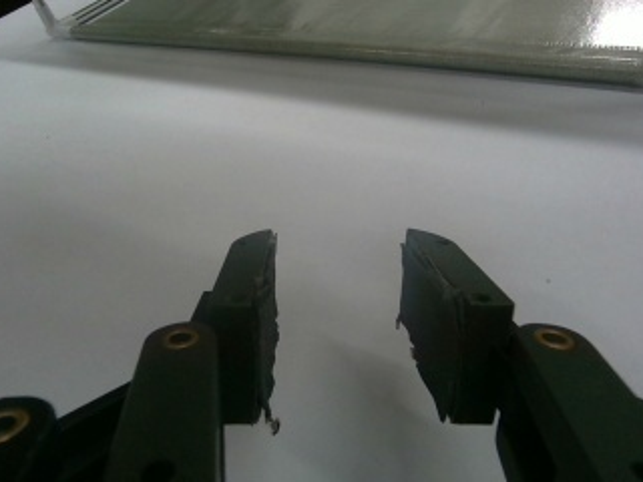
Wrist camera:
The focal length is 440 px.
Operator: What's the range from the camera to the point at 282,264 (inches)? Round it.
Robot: Its depth is about 7 inches.
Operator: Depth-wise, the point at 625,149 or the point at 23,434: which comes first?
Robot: That's the point at 23,434.
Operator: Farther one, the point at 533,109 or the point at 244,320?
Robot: Farther: the point at 533,109
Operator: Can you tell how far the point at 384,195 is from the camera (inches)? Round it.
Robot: Estimated at 7 inches.
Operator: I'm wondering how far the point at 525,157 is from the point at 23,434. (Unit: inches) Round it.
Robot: approx 7 inches
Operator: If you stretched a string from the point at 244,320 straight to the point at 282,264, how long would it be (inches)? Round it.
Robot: 4 inches or so.
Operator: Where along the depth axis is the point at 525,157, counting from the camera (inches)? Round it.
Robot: Its depth is about 7 inches.
